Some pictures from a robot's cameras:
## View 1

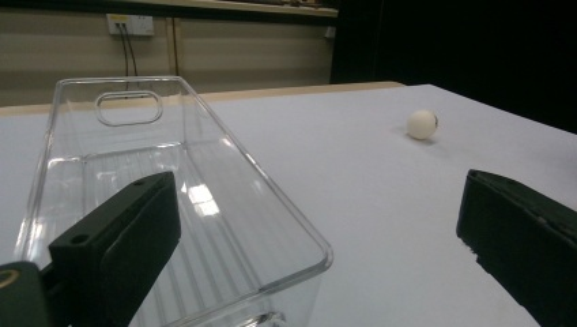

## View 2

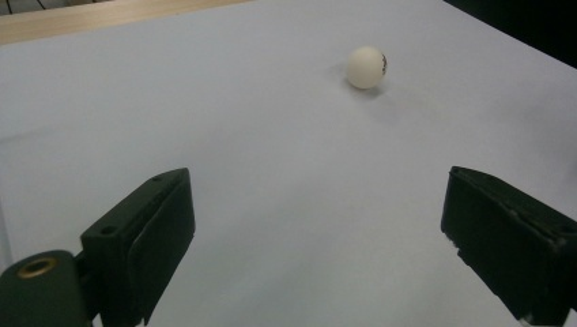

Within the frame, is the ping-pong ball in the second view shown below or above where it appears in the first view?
above
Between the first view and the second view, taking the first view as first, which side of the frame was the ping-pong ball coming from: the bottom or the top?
the bottom
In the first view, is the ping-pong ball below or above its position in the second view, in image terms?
below
